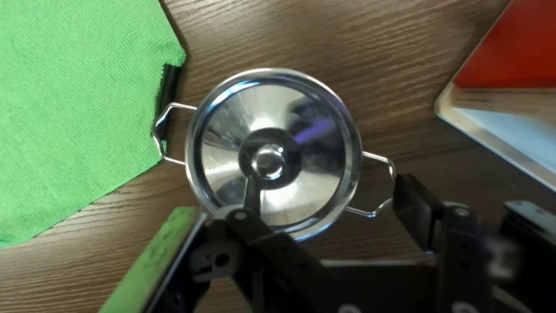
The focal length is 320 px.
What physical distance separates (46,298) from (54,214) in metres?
0.085

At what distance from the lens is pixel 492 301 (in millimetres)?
71

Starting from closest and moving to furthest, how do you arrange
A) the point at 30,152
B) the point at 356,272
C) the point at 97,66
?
the point at 356,272 → the point at 97,66 → the point at 30,152

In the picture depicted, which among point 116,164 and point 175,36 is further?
point 116,164

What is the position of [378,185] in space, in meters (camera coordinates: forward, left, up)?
(0.210, -0.066, -0.019)

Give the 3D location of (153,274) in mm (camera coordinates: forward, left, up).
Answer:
(89, 34, -33)

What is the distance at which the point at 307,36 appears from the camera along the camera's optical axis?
0.195 meters

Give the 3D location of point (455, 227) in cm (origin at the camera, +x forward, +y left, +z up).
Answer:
(11.1, -6.2, -2.4)

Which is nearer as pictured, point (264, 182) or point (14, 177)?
point (264, 182)

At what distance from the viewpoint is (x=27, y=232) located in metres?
0.257

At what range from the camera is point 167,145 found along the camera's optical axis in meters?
0.224

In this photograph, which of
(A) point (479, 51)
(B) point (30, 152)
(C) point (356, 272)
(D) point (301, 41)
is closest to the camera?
(C) point (356, 272)

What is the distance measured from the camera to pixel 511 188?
19.7cm

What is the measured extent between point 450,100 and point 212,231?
148 mm

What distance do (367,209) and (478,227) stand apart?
10.3cm

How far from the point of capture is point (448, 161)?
0.199 metres

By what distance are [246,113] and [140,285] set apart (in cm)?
11.2

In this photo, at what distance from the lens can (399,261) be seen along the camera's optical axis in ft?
0.721

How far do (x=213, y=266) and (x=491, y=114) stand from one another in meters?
0.136

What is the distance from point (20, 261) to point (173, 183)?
0.161 metres

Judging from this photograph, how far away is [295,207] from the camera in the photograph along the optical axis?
7.51 inches

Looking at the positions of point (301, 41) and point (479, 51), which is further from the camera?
point (301, 41)

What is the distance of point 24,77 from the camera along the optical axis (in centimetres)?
22.5
